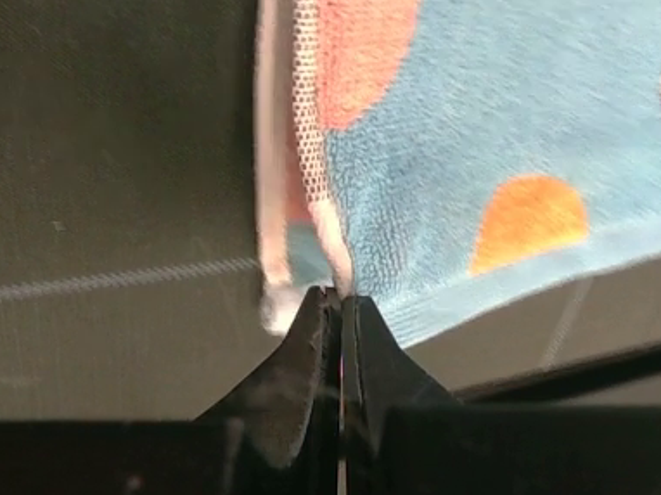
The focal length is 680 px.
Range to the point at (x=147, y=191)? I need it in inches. 5.8 inches
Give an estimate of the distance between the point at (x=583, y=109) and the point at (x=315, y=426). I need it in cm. 13.0 centimeters
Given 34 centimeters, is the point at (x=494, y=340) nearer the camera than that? yes
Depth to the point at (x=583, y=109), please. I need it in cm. 17.3 centimeters
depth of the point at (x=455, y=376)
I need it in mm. 240 millimeters
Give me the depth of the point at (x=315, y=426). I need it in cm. 7.8 centimeters
